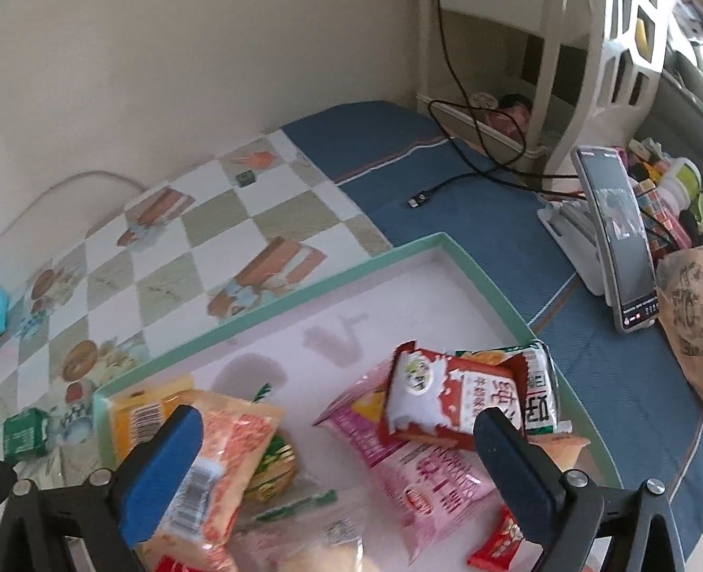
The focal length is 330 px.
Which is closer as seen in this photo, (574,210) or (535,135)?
(574,210)

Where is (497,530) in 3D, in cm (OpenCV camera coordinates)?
(8.9, 14.0, 13.7)

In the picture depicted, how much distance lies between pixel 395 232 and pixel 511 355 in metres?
0.15

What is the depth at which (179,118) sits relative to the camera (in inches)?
12.95

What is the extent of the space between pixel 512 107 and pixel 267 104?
1.394 ft

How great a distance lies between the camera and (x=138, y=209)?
32.8 cm

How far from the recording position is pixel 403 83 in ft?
1.53

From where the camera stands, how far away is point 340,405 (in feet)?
0.55

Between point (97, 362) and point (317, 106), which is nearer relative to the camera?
point (97, 362)

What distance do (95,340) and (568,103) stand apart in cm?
85.0

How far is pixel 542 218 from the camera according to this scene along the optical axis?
291 millimetres

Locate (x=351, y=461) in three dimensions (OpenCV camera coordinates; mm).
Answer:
(1, 105, 177)

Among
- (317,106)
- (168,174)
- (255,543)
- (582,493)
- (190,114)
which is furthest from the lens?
(317,106)

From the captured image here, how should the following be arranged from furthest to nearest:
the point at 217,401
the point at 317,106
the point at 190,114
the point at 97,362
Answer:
the point at 317,106, the point at 190,114, the point at 97,362, the point at 217,401

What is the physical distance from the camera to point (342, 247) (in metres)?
0.28

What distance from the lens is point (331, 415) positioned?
166 millimetres

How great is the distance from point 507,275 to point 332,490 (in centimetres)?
21.2

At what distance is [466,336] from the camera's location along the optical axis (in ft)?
0.73

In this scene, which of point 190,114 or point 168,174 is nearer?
point 190,114

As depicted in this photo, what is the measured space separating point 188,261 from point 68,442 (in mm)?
206

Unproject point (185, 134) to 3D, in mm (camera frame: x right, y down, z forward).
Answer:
(-209, -199, 349)

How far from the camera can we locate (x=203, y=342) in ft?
0.67

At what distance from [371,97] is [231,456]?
0.51m
